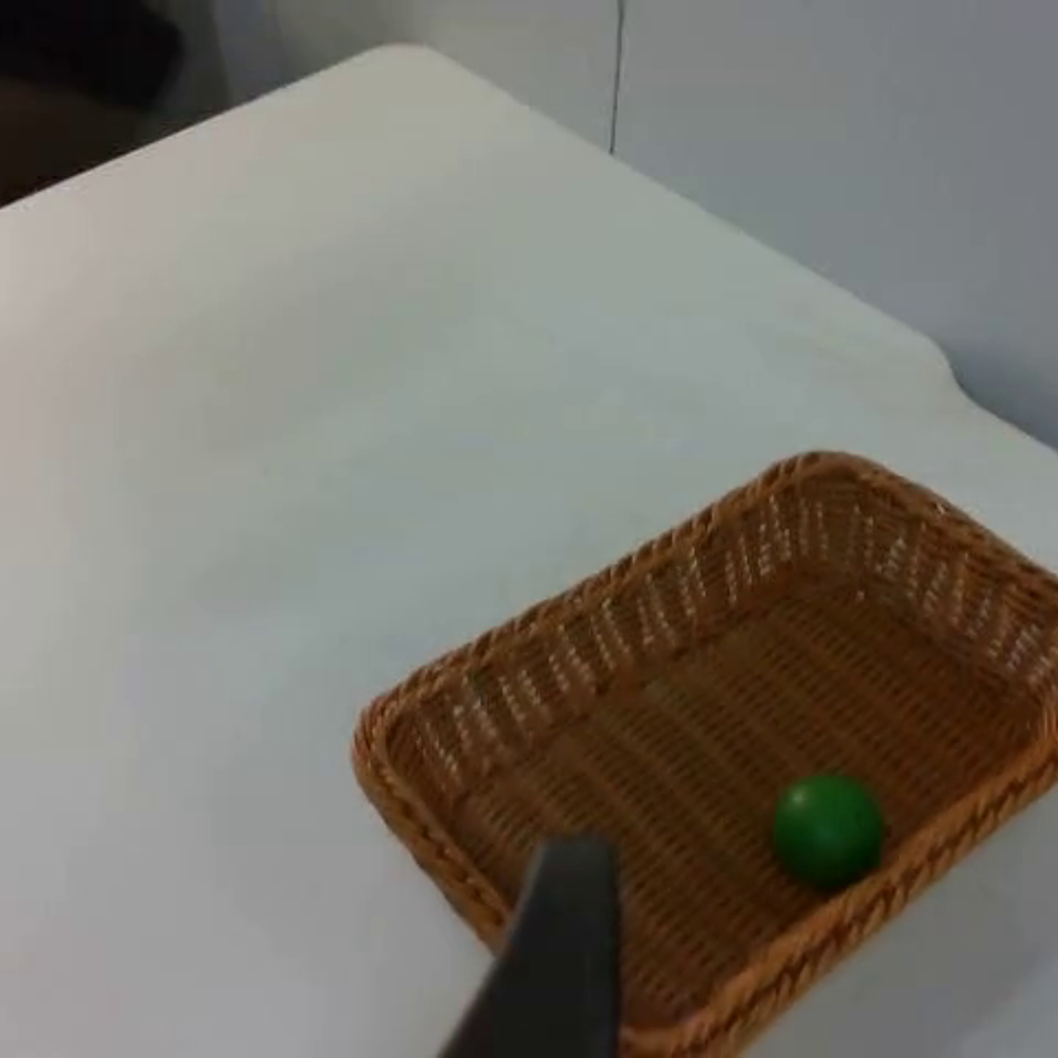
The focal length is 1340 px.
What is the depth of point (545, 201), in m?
0.913
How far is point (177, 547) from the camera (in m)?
0.685
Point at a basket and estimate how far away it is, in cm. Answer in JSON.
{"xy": [829, 622], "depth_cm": 65.3}
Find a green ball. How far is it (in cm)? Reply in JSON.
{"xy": [829, 832], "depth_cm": 52.8}
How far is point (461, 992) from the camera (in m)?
0.528
